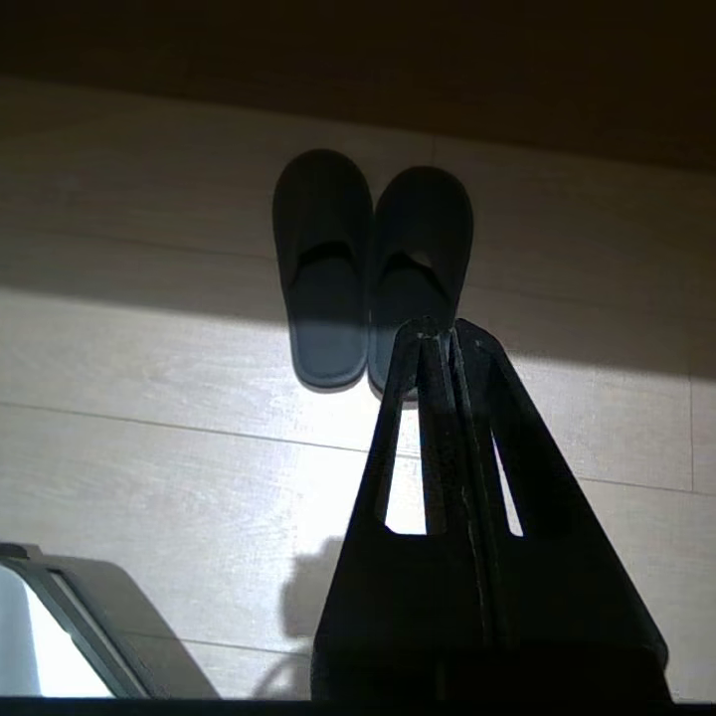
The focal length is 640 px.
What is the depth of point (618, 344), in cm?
69.5
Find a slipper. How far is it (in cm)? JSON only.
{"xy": [319, 192], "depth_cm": 68.3}
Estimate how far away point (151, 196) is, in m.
0.71
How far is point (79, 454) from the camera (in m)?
0.63
